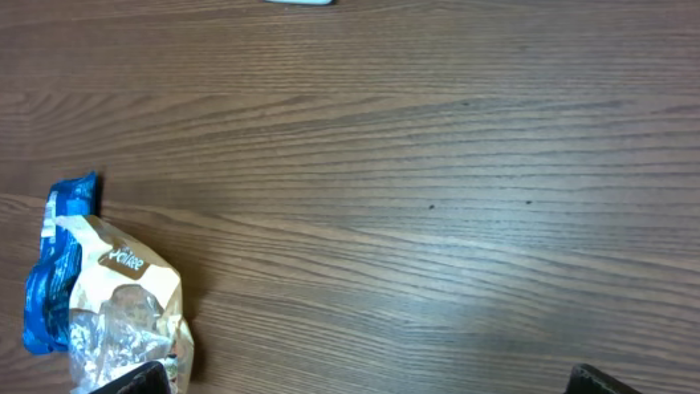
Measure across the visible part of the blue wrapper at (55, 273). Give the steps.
True size ≈ 18.0 cm
Edge pixels: (39, 353), (74, 180)
Apparent size = √((74 - 39)² + (353 - 180)²) = 177 px
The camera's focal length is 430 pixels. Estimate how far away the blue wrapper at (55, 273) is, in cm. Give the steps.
Depth = focal length · true size / apparent size = 430 · 18.0 / 177 = 43.7 cm
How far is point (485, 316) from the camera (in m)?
0.345
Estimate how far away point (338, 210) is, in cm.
38.8
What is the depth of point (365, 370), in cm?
36.7
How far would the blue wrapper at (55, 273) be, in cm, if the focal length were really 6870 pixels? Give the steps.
Depth = focal length · true size / apparent size = 6870 · 18.0 / 177 = 698.6 cm
